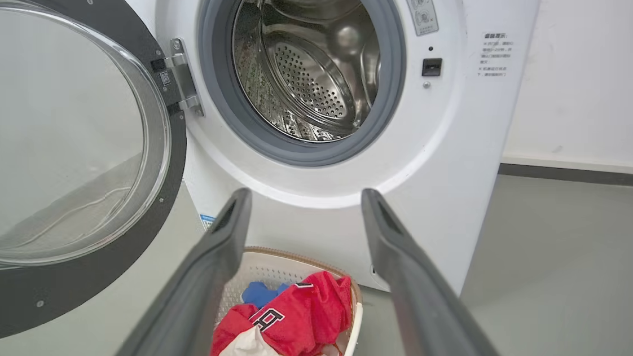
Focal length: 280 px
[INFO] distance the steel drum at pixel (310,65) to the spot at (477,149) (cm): 54.4
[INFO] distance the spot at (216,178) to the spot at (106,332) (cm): 43.8
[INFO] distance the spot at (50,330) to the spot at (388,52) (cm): 92.9
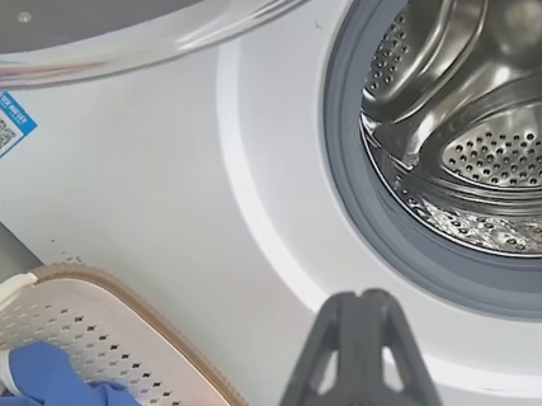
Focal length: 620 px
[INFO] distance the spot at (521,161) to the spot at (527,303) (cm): 38.7
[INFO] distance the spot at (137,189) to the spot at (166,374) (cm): 16.2
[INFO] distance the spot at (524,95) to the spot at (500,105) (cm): 3.4
